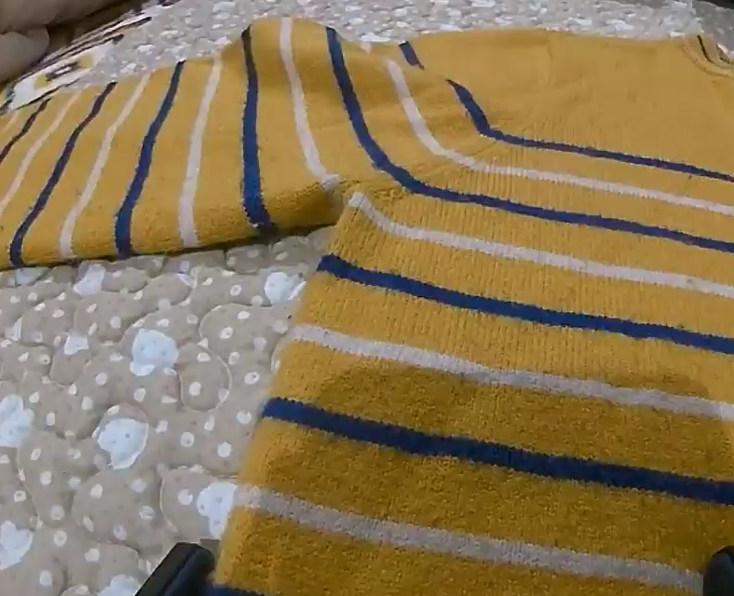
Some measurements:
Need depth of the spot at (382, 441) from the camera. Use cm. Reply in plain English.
The distance from the camera to the spot at (382, 441) is 11.5 cm.
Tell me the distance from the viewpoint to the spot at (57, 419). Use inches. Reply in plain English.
In this image, the depth of the spot at (57, 419) is roughly 5.2 in.
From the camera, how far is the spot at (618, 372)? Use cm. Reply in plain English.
Looking through the camera, the spot at (618, 372) is about 12.3 cm away.
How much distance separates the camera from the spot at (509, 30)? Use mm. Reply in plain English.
The spot at (509, 30) lies at roughly 269 mm from the camera.
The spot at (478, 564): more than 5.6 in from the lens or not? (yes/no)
no
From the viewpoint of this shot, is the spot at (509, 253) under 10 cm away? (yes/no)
no
